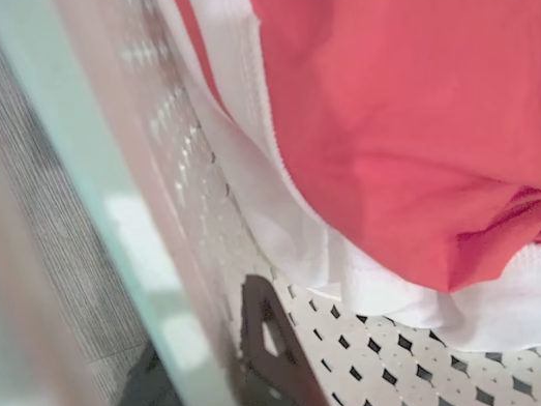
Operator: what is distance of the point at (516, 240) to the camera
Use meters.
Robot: Approximately 0.145 m
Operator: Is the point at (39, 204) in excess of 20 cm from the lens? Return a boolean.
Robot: True
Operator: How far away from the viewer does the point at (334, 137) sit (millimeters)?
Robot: Approximately 121 mm
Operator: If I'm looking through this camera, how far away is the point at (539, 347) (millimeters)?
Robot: Approximately 169 mm
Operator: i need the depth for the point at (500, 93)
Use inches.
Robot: Approximately 4.8 in
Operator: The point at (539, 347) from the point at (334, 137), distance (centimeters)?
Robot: Approximately 10.8 cm
